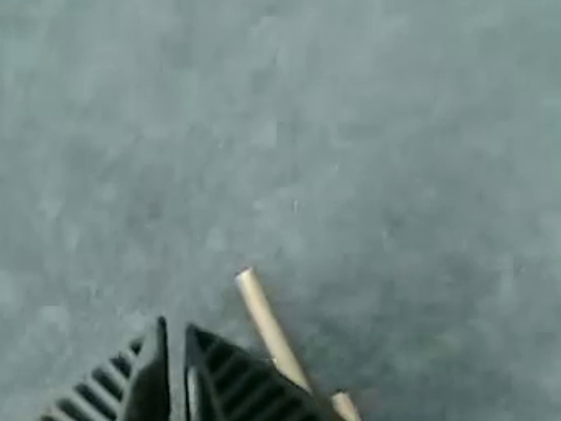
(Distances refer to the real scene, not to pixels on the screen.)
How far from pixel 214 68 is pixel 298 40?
3.3 cm

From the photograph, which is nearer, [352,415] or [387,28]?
[352,415]

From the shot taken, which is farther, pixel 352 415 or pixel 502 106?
pixel 502 106

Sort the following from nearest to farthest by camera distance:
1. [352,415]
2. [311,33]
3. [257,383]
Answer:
[257,383] < [352,415] < [311,33]

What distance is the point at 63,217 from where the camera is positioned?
22.6cm

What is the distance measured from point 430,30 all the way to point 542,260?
94 mm

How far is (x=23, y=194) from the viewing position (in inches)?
8.90

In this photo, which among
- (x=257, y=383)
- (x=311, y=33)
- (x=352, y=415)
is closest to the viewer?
(x=257, y=383)

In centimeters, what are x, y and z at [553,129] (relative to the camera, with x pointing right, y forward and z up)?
(10.0, 28.1, 3.0)

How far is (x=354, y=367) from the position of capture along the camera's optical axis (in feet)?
0.759

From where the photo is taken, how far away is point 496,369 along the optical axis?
24.3 cm

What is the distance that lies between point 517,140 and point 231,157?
106mm

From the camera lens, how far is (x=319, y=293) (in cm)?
23.7

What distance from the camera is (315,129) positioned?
258 mm

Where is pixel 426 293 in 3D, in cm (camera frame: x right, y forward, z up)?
(4.8, 24.6, -2.7)

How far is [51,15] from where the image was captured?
0.822 feet

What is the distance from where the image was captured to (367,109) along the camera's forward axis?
266 millimetres

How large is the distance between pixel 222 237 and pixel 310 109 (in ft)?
0.188

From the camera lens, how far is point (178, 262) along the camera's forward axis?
0.230m

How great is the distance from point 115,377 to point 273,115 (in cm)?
15.9

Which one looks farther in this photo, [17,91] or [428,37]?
[428,37]

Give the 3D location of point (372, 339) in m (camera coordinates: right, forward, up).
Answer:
(0.029, 0.236, -0.041)

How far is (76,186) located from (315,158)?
0.080 metres
